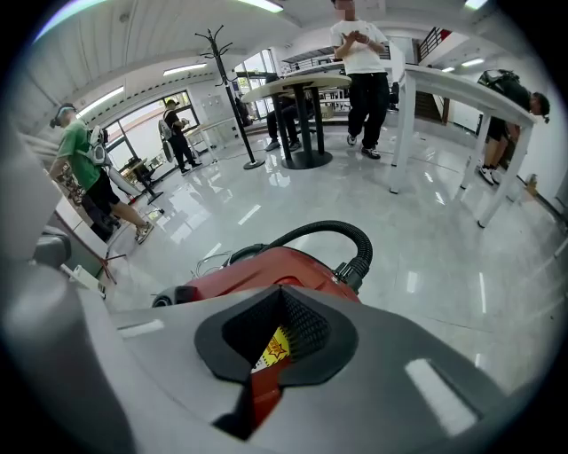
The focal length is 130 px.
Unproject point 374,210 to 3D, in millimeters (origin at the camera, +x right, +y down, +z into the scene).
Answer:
(514, -72, 662)

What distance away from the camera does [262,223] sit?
79.7 cm

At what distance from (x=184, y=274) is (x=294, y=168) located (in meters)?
1.214

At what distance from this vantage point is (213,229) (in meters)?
0.880

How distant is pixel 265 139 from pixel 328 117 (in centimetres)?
148.1

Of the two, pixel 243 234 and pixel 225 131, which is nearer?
pixel 243 234

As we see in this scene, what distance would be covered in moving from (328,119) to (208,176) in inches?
106.67

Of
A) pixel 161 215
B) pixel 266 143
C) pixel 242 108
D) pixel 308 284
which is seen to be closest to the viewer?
pixel 308 284

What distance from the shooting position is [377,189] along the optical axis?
777 mm

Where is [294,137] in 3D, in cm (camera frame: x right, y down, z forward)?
(15.6, -115.6, 163.1)

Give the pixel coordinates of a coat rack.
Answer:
(217, 54)

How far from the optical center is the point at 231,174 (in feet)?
5.120

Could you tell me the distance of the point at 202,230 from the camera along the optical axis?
897mm

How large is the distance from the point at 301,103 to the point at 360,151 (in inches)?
33.95

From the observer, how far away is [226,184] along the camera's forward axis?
1360 mm

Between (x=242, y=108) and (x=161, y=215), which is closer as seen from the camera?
(x=161, y=215)

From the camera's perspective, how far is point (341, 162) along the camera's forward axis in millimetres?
1133

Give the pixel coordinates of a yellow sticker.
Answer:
(276,348)

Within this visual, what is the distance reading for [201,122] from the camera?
371.9cm
